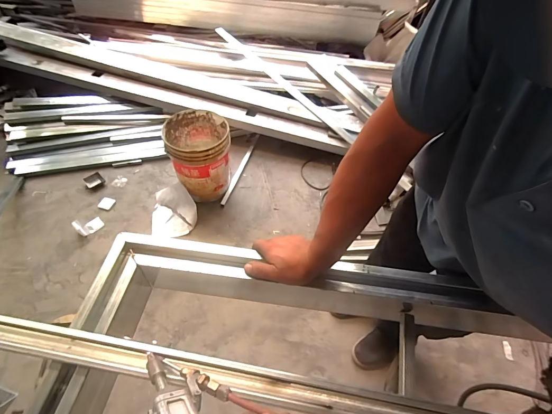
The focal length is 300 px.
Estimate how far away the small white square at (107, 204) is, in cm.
155.5
